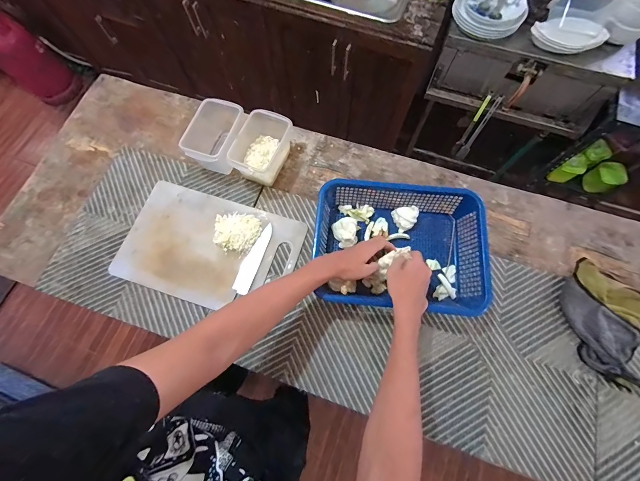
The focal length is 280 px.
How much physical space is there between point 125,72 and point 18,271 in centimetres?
156.0

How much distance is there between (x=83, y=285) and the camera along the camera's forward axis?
623 millimetres

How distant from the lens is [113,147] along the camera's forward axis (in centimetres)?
74.0

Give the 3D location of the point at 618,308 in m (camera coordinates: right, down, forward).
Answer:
(0.614, 0.140, 0.570)

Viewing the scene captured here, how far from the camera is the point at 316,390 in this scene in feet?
1.824

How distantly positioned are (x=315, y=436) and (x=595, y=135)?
1.327 meters

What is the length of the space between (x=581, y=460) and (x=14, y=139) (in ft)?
10.228

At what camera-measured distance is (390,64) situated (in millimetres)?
1234

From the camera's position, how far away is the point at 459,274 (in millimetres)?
604

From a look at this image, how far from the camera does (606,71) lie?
904mm

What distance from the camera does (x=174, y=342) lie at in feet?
1.122

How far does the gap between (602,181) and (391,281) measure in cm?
125.1

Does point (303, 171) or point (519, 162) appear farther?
point (519, 162)

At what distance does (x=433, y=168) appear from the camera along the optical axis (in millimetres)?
713

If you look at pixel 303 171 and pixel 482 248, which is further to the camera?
pixel 303 171

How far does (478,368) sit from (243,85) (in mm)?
1644

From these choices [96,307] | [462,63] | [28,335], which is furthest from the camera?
[28,335]

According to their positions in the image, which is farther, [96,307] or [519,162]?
[519,162]

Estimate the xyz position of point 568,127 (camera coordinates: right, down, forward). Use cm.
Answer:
(95.3, -43.3, 106.5)

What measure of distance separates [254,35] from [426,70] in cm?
79.1

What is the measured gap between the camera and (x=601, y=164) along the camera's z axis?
3.787 ft

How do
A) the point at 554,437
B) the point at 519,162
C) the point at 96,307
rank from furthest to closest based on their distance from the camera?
the point at 519,162, the point at 96,307, the point at 554,437

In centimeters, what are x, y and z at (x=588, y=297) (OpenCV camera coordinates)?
(55.1, 11.6, 56.9)
